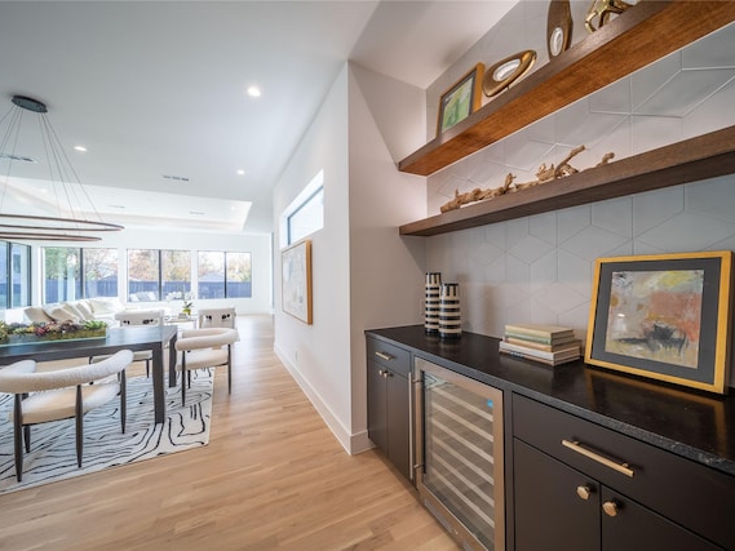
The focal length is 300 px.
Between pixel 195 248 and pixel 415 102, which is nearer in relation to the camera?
pixel 415 102

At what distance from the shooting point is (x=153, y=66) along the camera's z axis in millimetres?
2191

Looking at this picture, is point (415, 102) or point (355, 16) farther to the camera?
point (415, 102)

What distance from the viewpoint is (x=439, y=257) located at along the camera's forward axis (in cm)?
222

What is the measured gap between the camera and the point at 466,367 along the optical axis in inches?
49.1

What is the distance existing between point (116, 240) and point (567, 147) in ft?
36.0

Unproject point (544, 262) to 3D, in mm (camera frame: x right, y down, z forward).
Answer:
(921, -68, 1511)

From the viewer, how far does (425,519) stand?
60.3 inches

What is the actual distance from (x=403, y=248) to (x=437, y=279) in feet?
1.31

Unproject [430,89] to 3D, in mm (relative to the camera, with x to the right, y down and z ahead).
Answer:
(512, -1492, 2358)

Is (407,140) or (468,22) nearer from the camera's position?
(468,22)

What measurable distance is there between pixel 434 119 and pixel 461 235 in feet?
3.33

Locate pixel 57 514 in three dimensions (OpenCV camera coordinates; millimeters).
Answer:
(-1670, 1289, 1641)

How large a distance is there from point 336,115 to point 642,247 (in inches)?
82.8

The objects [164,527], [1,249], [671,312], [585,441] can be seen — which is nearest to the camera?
[585,441]

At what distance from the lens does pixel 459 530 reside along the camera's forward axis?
1.33 meters

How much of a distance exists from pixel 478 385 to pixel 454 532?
76cm

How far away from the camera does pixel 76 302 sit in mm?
6604

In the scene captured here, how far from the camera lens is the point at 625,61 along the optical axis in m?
1.13

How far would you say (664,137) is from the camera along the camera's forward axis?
43.1 inches

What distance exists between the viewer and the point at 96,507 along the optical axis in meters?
1.68

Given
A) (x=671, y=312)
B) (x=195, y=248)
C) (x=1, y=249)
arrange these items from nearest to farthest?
1. (x=671, y=312)
2. (x=1, y=249)
3. (x=195, y=248)

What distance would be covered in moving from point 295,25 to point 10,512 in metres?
3.20
